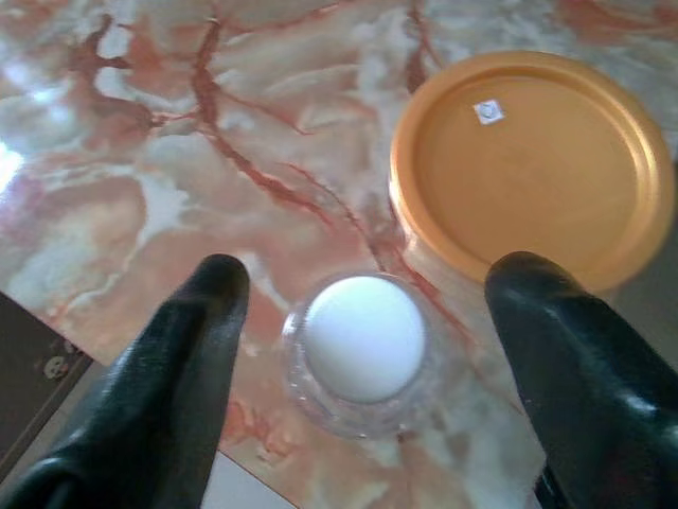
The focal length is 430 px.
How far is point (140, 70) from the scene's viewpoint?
291 mm

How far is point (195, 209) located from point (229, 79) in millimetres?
96

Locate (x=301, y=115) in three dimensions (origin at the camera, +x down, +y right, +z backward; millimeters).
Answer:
(-89, -27, -277)

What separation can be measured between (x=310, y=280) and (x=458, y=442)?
0.367 feet

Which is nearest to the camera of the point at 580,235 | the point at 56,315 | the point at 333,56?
the point at 580,235

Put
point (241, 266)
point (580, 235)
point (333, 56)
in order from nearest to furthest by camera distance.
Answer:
point (241, 266) < point (580, 235) < point (333, 56)

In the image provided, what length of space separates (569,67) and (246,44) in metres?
0.204

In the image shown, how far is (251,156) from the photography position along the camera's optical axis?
0.878 feet

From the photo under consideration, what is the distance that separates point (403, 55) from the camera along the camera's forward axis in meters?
0.291

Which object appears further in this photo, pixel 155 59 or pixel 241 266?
pixel 155 59

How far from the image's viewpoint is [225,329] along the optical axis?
0.086 metres

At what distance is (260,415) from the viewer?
0.721 feet

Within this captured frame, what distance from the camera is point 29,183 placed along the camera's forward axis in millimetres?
266

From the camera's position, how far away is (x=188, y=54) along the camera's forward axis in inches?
11.61

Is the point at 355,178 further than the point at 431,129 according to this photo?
Yes

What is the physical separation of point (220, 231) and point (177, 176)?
4.8 centimetres

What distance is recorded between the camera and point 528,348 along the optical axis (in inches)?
3.30

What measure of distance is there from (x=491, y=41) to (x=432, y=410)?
24.2cm

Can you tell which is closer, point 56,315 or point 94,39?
point 56,315

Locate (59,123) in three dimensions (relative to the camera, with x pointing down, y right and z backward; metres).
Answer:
(-0.085, -0.184, -0.279)

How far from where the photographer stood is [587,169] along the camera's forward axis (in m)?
0.206

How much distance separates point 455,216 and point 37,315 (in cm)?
23.1

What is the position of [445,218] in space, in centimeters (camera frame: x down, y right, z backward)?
(-1.6, 4.5, -19.3)
